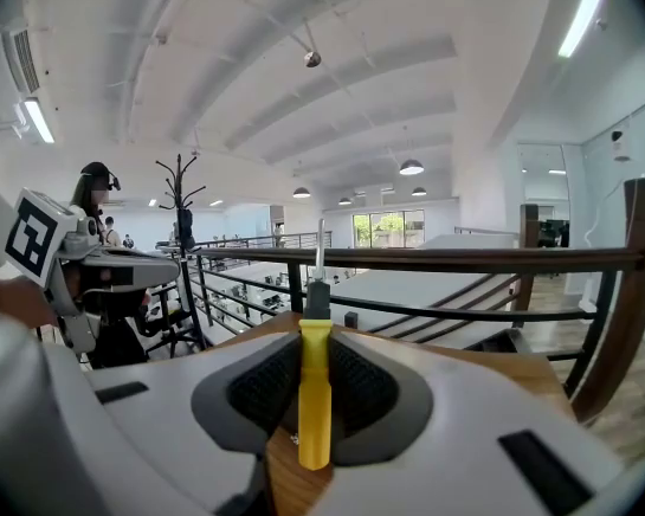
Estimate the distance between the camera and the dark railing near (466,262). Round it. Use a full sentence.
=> The dark railing near (466,262) sits 0.5 m from the camera.
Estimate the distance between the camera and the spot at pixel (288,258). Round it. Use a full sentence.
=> The spot at pixel (288,258) sits 0.9 m from the camera.
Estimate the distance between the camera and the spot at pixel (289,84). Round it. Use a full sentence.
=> The spot at pixel (289,84) sits 2.5 m from the camera.
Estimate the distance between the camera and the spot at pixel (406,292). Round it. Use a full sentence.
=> The spot at pixel (406,292) sits 2.1 m from the camera.
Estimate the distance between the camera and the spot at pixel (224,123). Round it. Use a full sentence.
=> The spot at pixel (224,123) sits 3.3 m from the camera.
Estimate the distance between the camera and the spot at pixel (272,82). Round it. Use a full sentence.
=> The spot at pixel (272,82) sits 2.4 m from the camera.
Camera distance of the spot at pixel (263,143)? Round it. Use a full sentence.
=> From the lens, the spot at pixel (263,143) is about 4.5 m away.
